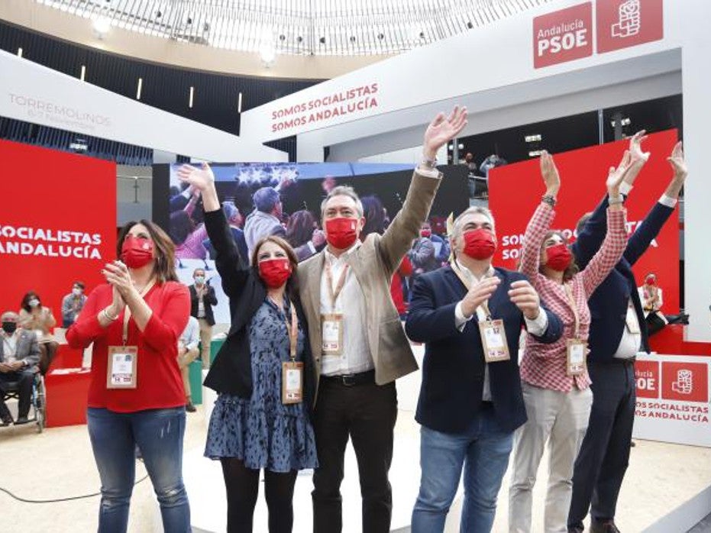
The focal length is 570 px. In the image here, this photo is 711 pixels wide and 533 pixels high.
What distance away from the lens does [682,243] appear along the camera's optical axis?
992 centimetres

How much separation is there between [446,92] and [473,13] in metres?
2.21

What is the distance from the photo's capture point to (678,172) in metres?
2.60

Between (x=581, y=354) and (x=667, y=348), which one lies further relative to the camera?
(x=667, y=348)

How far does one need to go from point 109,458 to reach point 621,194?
230 centimetres

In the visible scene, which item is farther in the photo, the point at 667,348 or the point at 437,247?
the point at 437,247

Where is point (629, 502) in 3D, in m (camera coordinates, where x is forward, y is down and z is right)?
(3.18, 1.32, 1.54)

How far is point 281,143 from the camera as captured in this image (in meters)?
12.6

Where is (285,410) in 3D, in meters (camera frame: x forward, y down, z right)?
(1.82, 0.46, -0.23)

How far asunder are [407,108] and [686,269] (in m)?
4.52

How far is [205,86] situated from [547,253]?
41.2 feet

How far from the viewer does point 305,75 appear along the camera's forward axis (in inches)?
486

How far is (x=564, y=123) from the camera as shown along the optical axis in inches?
383

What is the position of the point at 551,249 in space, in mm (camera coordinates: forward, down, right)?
(2312, -70, 802)

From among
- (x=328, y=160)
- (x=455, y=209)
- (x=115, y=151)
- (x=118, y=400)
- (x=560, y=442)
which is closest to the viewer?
(x=118, y=400)

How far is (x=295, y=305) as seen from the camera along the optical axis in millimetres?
1916

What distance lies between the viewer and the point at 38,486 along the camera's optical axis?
357 centimetres

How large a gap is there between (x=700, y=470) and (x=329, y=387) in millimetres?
3333

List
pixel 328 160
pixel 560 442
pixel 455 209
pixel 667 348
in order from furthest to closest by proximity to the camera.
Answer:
1. pixel 328 160
2. pixel 455 209
3. pixel 667 348
4. pixel 560 442

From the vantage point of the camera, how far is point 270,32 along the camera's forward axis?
39.1 feet

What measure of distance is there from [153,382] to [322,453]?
622mm

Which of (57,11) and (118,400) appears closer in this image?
(118,400)

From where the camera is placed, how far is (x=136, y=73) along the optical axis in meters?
12.5
